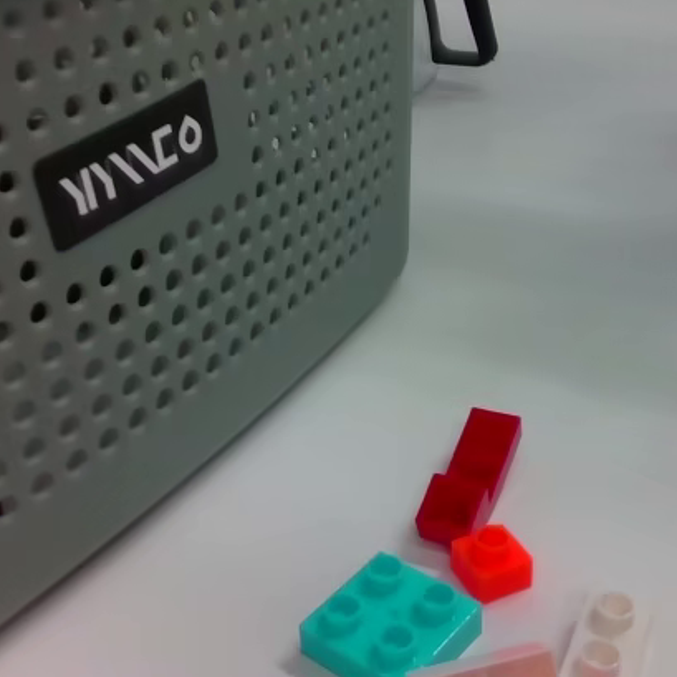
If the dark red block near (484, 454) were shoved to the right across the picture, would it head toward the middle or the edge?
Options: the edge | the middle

the edge

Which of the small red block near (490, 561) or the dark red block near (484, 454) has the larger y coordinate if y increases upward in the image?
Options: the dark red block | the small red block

the dark red block

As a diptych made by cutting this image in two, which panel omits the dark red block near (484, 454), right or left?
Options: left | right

left

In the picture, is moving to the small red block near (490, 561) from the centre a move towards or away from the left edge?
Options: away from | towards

away from

